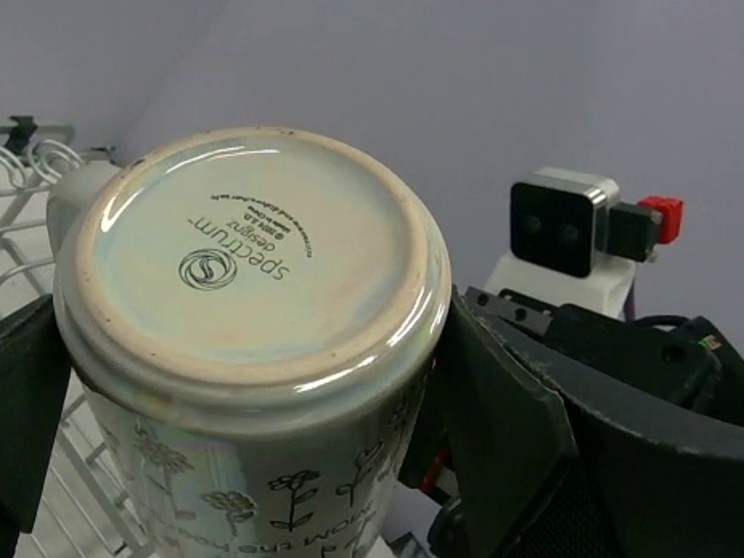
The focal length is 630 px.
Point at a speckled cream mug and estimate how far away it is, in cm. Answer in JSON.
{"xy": [251, 293], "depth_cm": 11.8}
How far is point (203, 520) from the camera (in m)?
0.130
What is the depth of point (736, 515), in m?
0.055
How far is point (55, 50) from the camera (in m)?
0.776
